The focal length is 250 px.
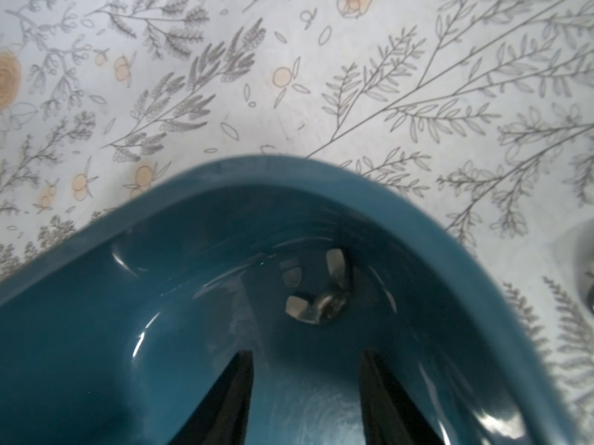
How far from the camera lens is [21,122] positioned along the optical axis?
0.553 ft

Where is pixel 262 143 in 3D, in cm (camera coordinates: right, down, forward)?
(-1.6, -3.5, 11.9)

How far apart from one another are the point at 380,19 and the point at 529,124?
71mm

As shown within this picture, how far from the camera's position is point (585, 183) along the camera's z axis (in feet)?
0.275

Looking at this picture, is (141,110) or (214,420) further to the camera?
(141,110)

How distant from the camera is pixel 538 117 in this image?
89 millimetres

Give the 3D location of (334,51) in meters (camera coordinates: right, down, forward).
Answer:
(0.017, -0.071, 0.111)

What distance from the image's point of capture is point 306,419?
4.14 inches

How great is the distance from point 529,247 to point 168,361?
0.534 ft

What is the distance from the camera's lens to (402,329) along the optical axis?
0.097m

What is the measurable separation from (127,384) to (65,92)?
16.3 centimetres

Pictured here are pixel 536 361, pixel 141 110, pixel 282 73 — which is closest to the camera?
pixel 536 361

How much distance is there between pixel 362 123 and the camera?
0.350 feet

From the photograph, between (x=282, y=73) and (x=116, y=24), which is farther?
(x=116, y=24)

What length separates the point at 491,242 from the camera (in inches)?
3.59

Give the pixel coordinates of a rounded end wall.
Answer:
(300, 170)

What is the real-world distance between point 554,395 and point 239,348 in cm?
12.1

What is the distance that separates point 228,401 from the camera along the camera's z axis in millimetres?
70
